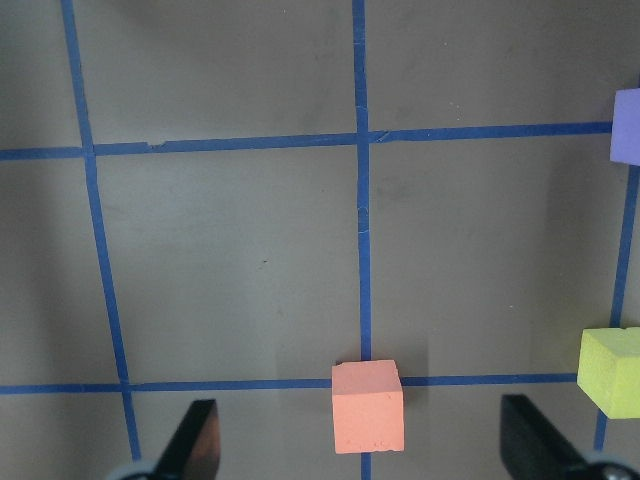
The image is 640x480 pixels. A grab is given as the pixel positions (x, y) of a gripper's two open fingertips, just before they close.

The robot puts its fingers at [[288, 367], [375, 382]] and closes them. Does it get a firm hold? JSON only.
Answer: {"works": false, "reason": "finger_hits_object"}

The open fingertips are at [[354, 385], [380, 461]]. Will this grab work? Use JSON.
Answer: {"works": false, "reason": "finger_hits_object"}

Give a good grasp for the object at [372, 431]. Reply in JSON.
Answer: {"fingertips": [[323, 404], [411, 401]]}

